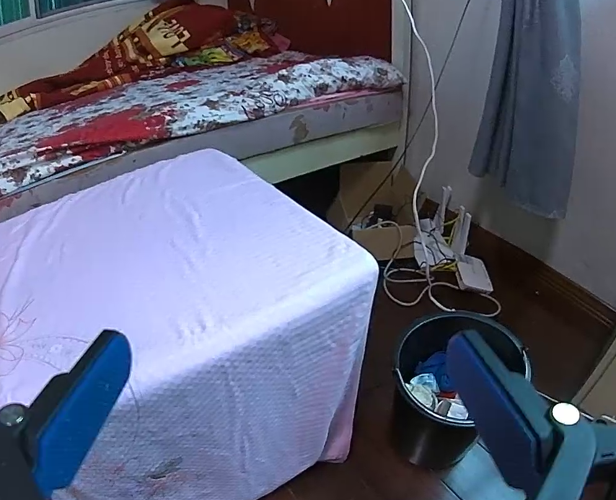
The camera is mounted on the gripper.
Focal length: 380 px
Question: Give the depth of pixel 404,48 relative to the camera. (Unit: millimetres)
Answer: 1103 millimetres

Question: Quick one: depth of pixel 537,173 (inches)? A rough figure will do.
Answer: 30 inches

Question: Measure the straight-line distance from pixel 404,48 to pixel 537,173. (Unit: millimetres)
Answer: 635 millimetres

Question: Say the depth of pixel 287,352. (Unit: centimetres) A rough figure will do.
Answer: 43 centimetres

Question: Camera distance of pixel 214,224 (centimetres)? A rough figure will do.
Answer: 55 centimetres

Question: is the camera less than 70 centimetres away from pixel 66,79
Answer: no

